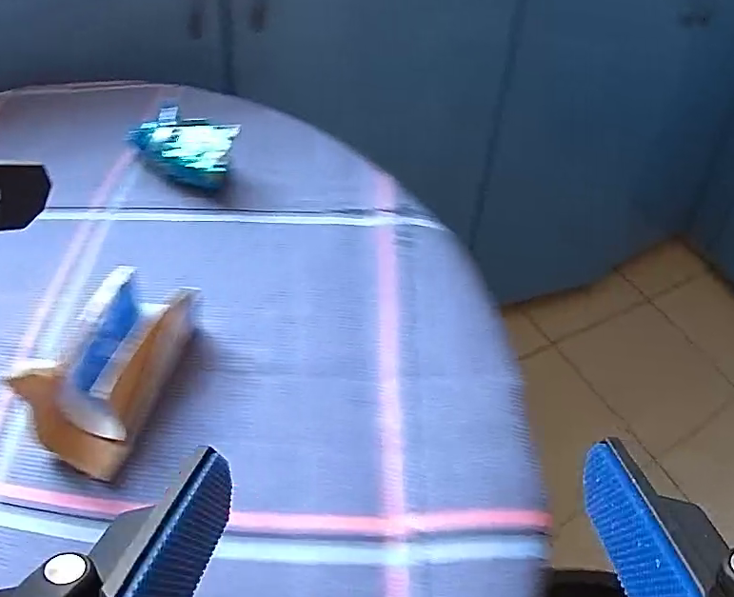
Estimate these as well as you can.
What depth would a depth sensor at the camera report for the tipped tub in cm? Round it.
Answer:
tipped tub not visible
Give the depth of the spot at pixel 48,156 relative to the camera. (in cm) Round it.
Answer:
roughly 34cm
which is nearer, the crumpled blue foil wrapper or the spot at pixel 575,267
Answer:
the crumpled blue foil wrapper
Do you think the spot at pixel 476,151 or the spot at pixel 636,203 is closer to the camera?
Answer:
the spot at pixel 476,151
